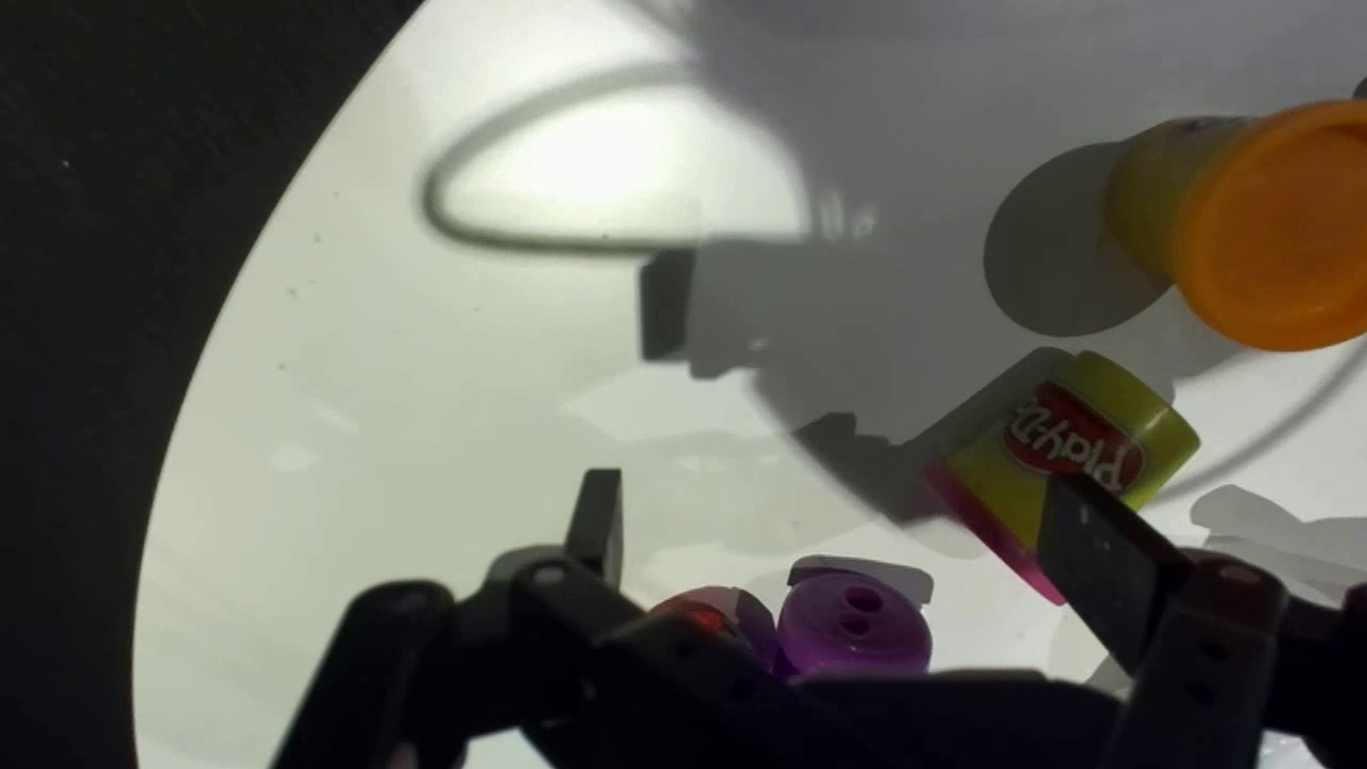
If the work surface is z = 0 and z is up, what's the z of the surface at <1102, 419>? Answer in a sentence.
Its height is 33mm.
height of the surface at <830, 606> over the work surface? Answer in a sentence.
It's 26mm up.
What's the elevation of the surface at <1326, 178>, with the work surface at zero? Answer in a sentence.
Its height is 53mm.
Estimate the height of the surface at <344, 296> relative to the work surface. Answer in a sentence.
It's 0mm up.
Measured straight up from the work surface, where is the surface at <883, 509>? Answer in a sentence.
Its height is 0mm.
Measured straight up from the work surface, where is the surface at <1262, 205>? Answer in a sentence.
It's 52mm up.
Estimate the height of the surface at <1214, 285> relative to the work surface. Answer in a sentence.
Its height is 53mm.
